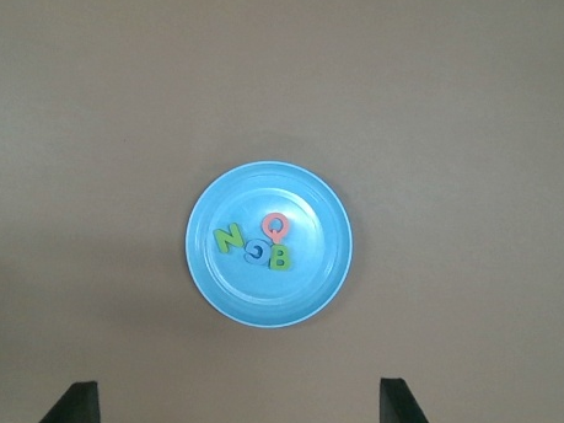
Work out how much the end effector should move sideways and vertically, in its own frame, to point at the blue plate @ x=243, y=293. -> left by 1.8 cm / down by 8.4 cm
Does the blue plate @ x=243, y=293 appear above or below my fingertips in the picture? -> above
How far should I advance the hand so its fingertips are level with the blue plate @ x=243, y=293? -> approx. 40.9 cm
